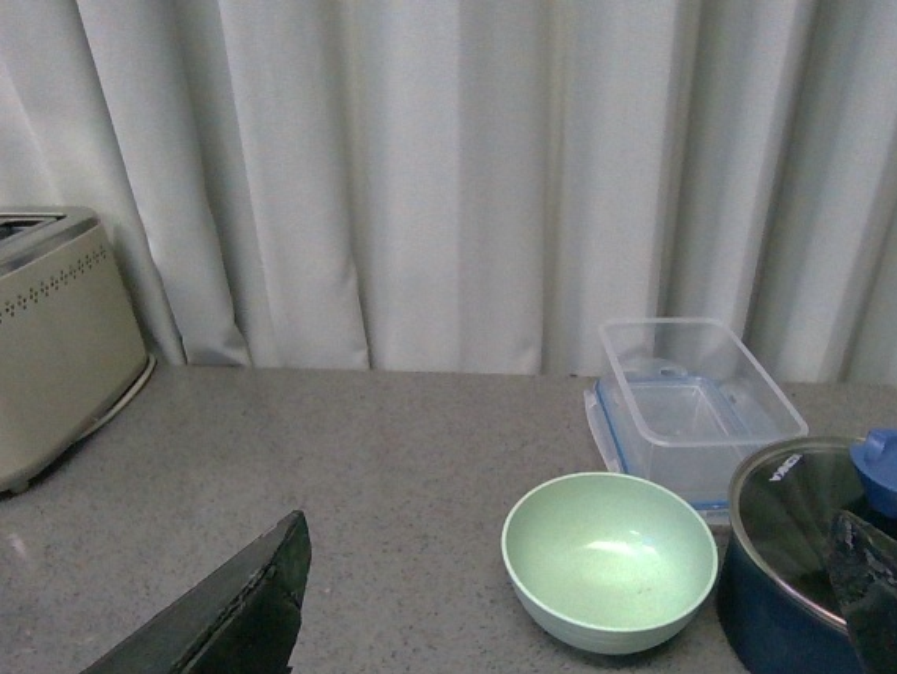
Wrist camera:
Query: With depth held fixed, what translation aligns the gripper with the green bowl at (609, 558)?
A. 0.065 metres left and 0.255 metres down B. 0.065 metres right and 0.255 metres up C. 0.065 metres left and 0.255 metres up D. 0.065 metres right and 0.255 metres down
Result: D. 0.065 metres right and 0.255 metres down
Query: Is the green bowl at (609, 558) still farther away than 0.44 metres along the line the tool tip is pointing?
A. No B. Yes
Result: A. No
